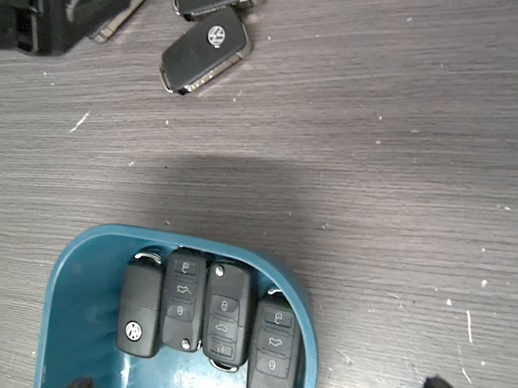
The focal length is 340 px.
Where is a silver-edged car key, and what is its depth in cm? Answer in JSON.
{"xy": [230, 296], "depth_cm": 21.3}
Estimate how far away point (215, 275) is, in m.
0.22
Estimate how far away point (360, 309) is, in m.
0.21
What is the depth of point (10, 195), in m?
0.31
